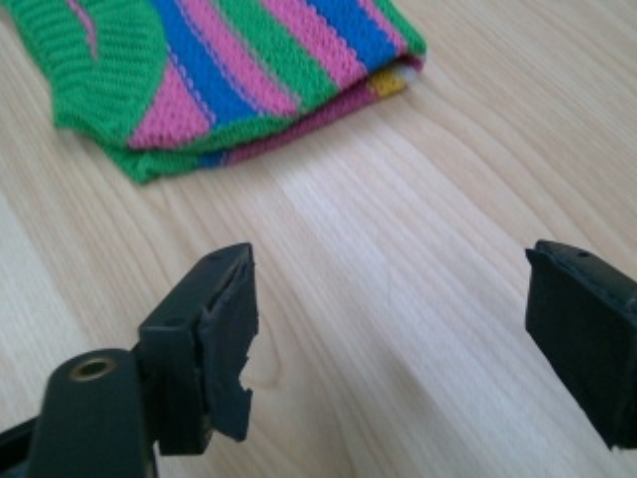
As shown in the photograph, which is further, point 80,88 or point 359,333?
point 80,88

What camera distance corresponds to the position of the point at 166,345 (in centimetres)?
6.7

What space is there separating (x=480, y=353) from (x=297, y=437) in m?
0.064

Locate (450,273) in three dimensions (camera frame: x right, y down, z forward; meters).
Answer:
(0.047, 0.012, 0.151)

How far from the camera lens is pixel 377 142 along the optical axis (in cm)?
17.3

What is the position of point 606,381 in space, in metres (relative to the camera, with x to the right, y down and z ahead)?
(0.048, 0.024, 0.068)

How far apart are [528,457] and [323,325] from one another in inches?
2.95

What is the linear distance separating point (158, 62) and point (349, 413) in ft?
0.452

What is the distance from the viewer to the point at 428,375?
135mm

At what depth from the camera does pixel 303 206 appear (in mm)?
158

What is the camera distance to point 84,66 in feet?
0.545

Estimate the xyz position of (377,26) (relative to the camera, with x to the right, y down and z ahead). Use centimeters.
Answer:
(2.3, -8.2, 16.6)

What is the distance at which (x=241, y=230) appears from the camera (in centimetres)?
15.2

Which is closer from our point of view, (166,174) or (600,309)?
(600,309)

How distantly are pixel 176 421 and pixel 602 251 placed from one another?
0.163 meters

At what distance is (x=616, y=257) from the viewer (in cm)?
16.0

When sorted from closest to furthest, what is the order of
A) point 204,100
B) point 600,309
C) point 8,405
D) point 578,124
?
point 600,309
point 8,405
point 204,100
point 578,124

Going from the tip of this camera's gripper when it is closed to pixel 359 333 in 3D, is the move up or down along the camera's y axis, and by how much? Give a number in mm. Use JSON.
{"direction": "down", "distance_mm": 24}

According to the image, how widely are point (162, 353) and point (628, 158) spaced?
207 millimetres

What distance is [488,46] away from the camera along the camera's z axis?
0.205 meters

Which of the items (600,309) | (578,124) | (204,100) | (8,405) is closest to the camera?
(600,309)

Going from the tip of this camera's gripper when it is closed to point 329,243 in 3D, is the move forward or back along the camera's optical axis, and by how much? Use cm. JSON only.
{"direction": "forward", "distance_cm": 4.1}

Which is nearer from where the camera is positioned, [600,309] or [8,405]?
[600,309]

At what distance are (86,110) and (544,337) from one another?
0.154 m

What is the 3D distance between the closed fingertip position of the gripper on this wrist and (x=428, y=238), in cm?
5.0

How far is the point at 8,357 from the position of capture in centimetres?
13.0

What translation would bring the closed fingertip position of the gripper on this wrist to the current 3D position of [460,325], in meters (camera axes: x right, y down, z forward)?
(0.029, 0.023, 0.032)
